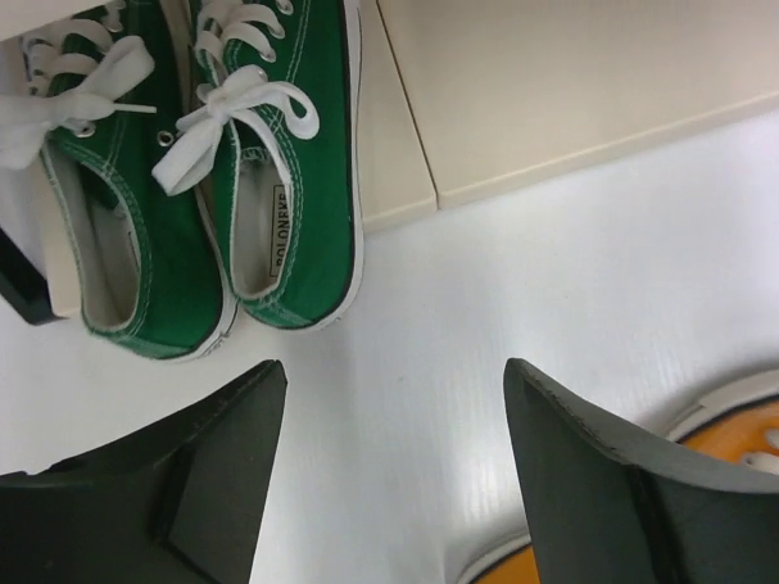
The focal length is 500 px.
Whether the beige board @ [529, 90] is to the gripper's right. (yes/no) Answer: yes
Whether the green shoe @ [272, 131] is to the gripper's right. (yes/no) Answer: no
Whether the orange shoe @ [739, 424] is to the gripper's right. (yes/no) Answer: yes
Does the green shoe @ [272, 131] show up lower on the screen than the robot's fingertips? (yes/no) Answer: no
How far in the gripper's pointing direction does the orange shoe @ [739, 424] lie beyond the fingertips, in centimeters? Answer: 3.1
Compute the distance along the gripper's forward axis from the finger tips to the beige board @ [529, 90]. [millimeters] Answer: 187
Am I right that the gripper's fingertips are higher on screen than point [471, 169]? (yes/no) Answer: no
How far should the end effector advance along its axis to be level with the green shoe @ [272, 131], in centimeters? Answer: 10.6
